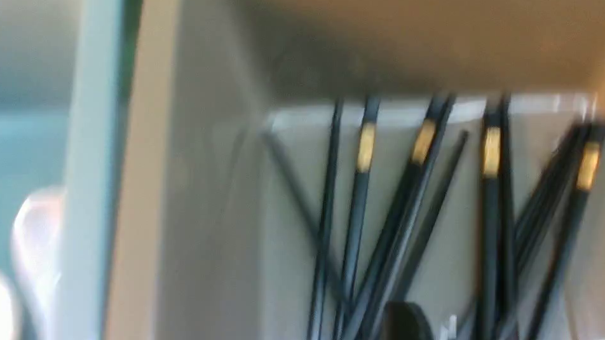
**Question:** Say the depth of the surface at x=274, y=68.
[A] 11.8 cm
[B] 55.1 cm
[C] 25.5 cm
**Answer:** C

**Question:** Estimate the true distance between the surface at x=104, y=225 and the surface at x=206, y=100.
[A] 3.0 cm
[B] 1.4 cm
[C] 14.0 cm
[D] 6.5 cm
**Answer:** D

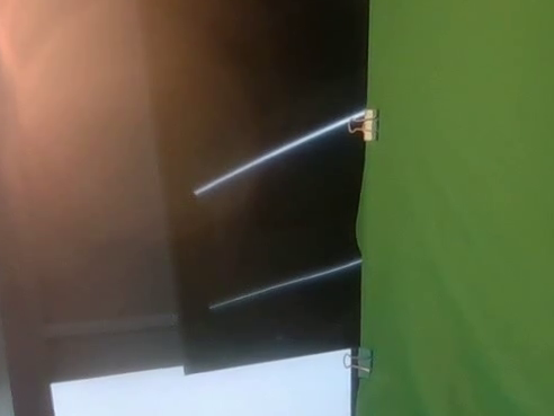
**Question:** Say the depth of the surface at x=151, y=148.
[A] 534.7 cm
[B] 1005.5 cm
[C] 151.2 cm
[D] 284.3 cm
**Answer:** C

**Question:** Estimate the true distance between the surface at x=425, y=33 and the surface at x=314, y=109.
[A] 17.5 cm
[B] 69.8 cm
[C] 34.9 cm
**Answer:** C

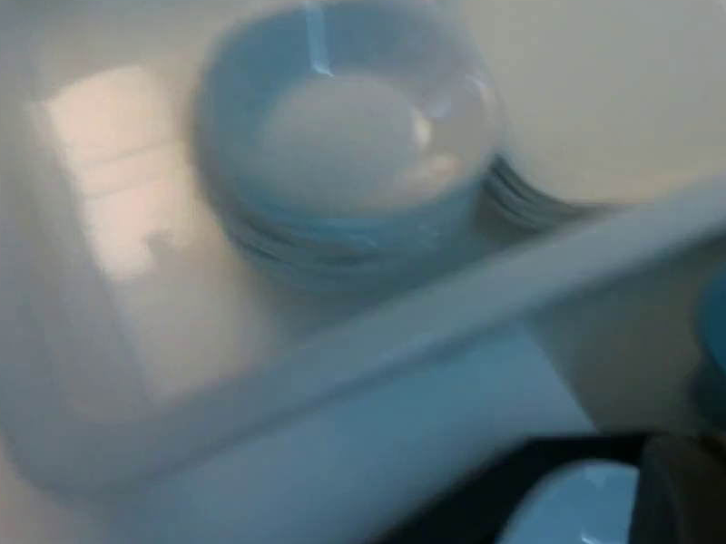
**Question:** Say the depth of the surface at x=395, y=482.
[A] 37.7 cm
[B] 15.3 cm
[C] 24.0 cm
[D] 59.1 cm
**Answer:** A

**Question:** Estimate the true distance between the surface at x=134, y=198 and the surface at x=114, y=326.
[A] 3.6 cm
[B] 7.2 cm
**Answer:** B

